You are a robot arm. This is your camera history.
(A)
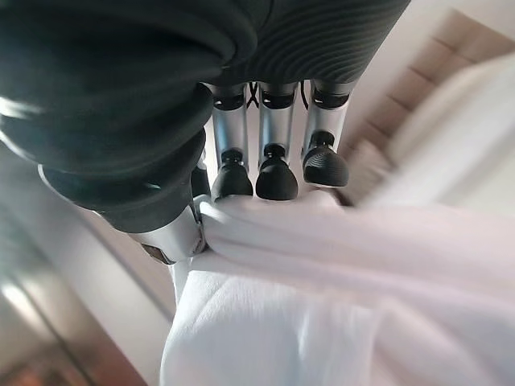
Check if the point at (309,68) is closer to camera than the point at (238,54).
no
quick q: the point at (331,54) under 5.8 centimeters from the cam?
no
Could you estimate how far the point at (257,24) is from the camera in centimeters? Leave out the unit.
6.6
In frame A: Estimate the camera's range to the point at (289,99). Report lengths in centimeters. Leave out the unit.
12.7
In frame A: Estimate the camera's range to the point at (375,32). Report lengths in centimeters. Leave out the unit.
7.2
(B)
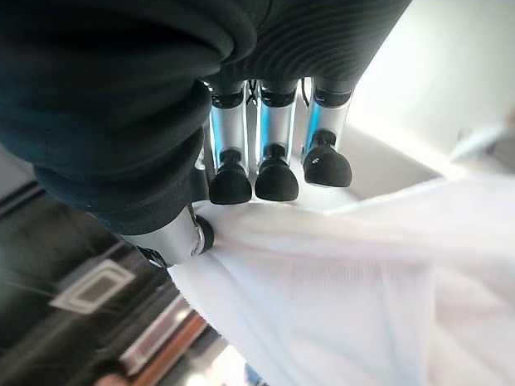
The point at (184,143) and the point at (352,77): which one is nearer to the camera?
point at (184,143)
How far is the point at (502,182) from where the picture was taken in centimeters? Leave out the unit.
20.1
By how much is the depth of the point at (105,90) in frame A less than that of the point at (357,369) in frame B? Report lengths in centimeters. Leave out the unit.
8.0
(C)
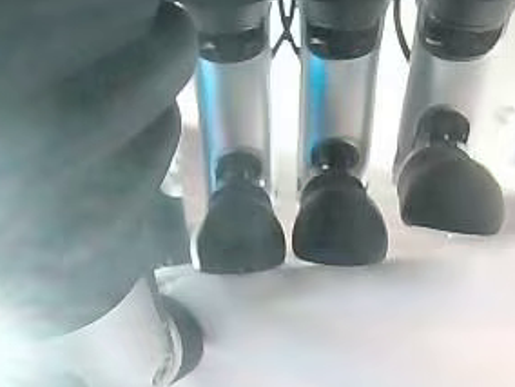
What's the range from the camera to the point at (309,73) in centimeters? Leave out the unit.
13.9
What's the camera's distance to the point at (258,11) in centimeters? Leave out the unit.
11.5
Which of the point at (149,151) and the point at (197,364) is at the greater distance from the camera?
point at (197,364)
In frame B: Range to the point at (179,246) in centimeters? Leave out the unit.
10.4
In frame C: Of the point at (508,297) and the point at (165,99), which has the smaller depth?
point at (165,99)
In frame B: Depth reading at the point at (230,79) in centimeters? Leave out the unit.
10.5
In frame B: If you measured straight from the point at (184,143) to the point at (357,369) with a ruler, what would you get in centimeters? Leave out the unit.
13.0
